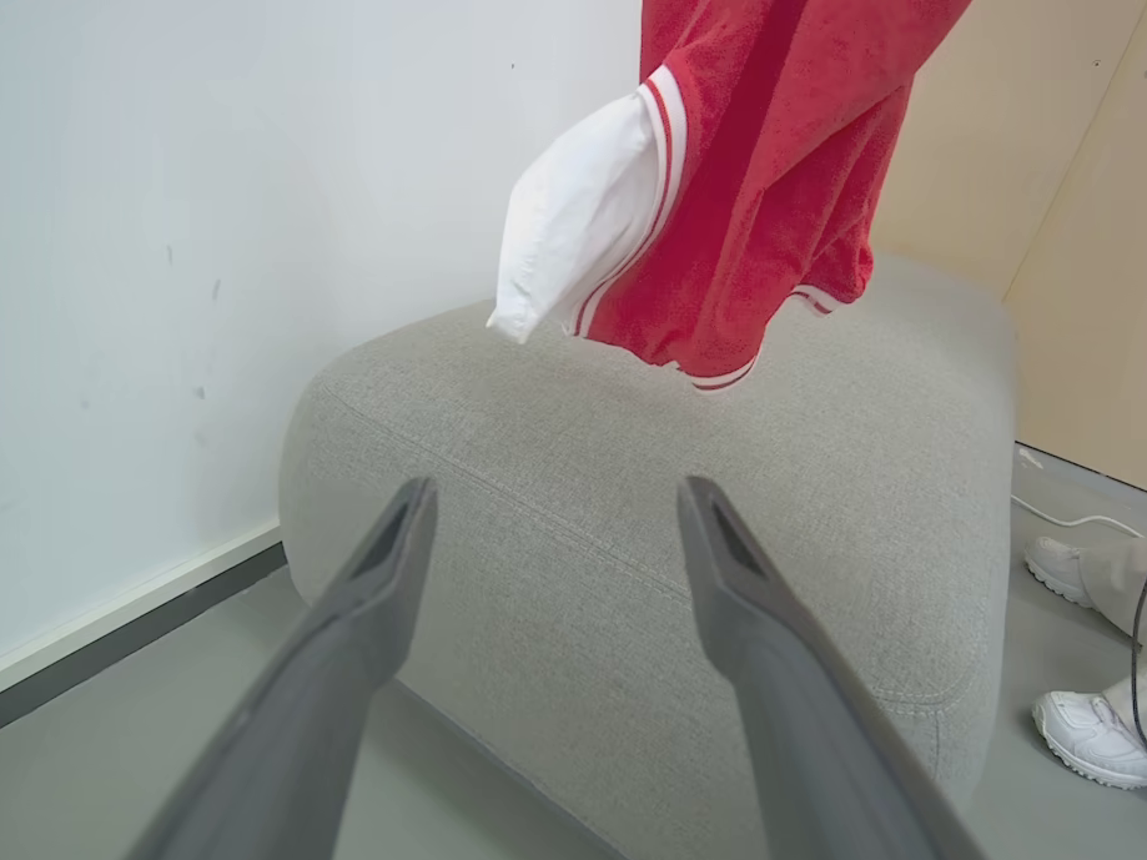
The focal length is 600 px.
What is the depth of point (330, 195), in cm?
57.6
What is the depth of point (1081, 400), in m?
1.28
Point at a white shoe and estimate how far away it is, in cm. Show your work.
Location: (1092, 740)
Edges: (1071, 768), (1122, 722)
Apparent span = √((1122 − 1071)² + (768 − 722)²) = 69 px
Real span ≈ 7.6 cm
Distance from the camera = focal length × real span / apparent span = 600 × 7.6 / 69 = 66.1 cm
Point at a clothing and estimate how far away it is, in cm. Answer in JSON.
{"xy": [693, 207], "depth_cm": 30.0}
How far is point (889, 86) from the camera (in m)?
0.25
